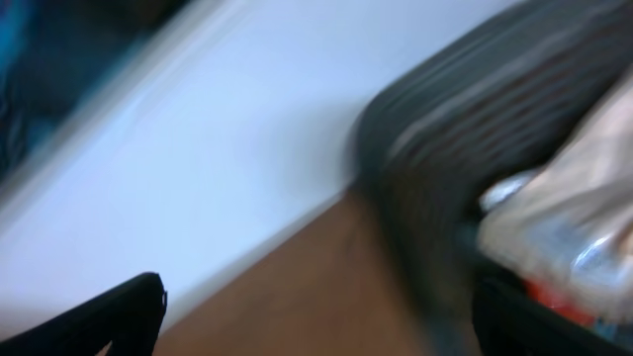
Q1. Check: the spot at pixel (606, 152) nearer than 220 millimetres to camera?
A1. no

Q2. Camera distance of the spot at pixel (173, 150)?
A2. About 454 millimetres from the camera.

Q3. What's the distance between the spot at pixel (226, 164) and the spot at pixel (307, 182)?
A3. My estimate is 136 millimetres.

